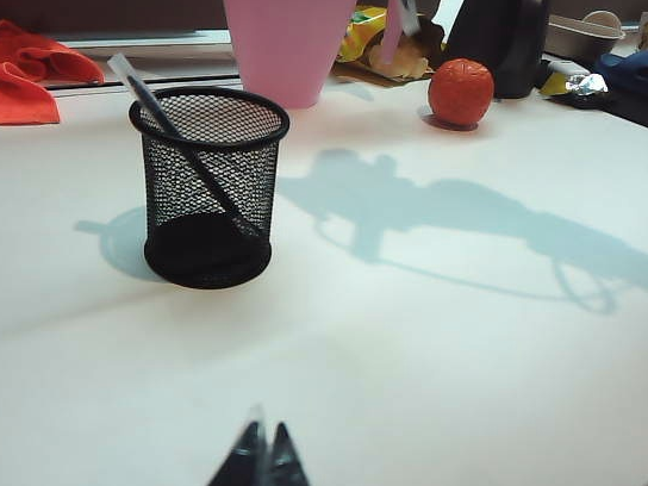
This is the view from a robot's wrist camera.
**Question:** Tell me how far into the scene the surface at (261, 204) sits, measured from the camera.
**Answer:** 32.6 centimeters or so.

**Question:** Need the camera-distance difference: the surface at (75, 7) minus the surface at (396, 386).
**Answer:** 34.0 centimeters, approximately.

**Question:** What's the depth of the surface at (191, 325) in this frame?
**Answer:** I'd estimate 30.6 centimeters.

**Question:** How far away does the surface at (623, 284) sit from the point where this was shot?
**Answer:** 40.1 centimeters, roughly.

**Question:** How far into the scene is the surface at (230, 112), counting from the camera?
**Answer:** It's roughly 33.7 centimeters from the lens.

